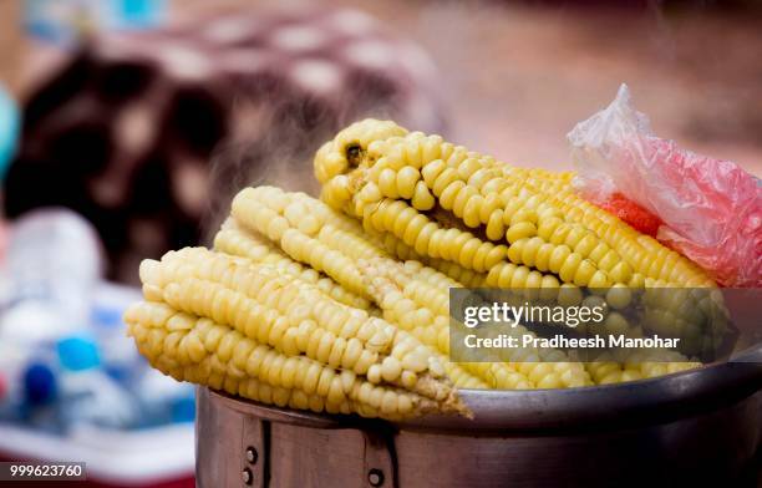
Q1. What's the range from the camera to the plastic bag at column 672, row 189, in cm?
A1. From where the picture was taken, the plastic bag at column 672, row 189 is about 69.9 centimeters away.

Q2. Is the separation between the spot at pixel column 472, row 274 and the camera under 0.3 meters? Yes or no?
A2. no

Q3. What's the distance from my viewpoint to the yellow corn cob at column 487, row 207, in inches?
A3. The yellow corn cob at column 487, row 207 has a depth from the camera of 26.4 inches.

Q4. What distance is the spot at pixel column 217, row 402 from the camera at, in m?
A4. The spot at pixel column 217, row 402 sits 0.660 meters from the camera.

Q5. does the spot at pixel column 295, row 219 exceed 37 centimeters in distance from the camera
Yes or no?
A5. yes

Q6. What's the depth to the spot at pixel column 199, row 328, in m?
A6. The camera sees the spot at pixel column 199, row 328 at a depth of 0.654 meters.

